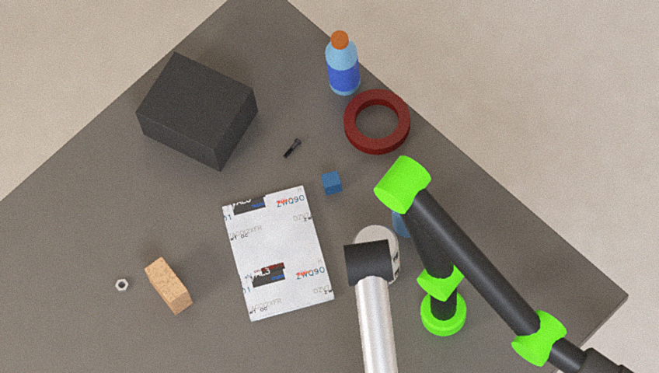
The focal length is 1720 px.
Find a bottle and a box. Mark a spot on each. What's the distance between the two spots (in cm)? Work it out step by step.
Bottle: at (343, 64), depth ≈ 288.8 cm
Box: at (197, 111), depth ≈ 289.7 cm
Gap in the image plane ≈ 25.8 cm
Depth gap = 289.7 - 288.8 = 0.9 cm
Distance = sqrt(gap in the image plane^2 + depth gap^2) = sqrt(25.8^2 + 0.9^2) = 25.8 cm
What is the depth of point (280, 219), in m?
2.894
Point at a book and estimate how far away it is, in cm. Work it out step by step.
Position in the image: (277, 253)
Opposite edges: (236, 264), (318, 242)
Apparent span = sqrt((318 - 236)^2 + (264 - 242)^2) = 85 px
Real span ≈ 14.1 cm
Distance = focal length * real span / apparent span = 1720 * 14.1 / 85 = 285.3 cm
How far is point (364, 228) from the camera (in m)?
2.773
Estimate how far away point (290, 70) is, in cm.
301.9
